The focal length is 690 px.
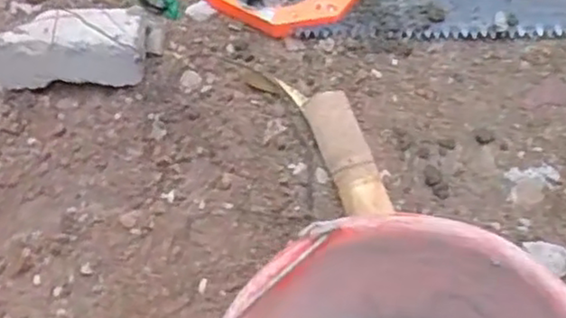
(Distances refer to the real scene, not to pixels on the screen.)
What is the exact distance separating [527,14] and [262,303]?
453 millimetres

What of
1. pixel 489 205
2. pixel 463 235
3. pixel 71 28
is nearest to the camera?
pixel 463 235

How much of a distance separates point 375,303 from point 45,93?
413 millimetres

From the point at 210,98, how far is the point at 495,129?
27.9cm

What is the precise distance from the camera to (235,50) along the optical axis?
721 mm

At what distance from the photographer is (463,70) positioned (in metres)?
0.685

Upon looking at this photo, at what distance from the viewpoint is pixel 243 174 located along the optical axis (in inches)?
25.40

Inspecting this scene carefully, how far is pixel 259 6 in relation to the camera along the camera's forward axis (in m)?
0.724

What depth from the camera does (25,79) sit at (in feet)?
2.265

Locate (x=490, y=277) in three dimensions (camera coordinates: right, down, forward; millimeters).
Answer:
(134, 76, 437)

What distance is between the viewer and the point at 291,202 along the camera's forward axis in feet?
2.063

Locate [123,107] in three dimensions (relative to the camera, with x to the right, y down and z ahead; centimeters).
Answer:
(-16.1, -5.2, 69.7)

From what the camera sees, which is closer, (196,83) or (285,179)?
(285,179)

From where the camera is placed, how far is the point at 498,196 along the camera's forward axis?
1.990 ft

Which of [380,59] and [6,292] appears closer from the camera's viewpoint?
[6,292]

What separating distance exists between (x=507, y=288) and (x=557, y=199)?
20.0 cm

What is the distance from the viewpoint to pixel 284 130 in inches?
25.84

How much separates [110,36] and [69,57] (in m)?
0.047

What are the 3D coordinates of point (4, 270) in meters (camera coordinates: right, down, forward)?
(-0.251, 0.100, 0.627)

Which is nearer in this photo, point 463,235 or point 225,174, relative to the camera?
point 463,235

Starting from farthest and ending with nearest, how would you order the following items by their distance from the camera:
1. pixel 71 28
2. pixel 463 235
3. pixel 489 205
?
pixel 71 28
pixel 489 205
pixel 463 235

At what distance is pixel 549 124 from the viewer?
0.647 metres

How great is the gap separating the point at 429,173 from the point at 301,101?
14.4cm
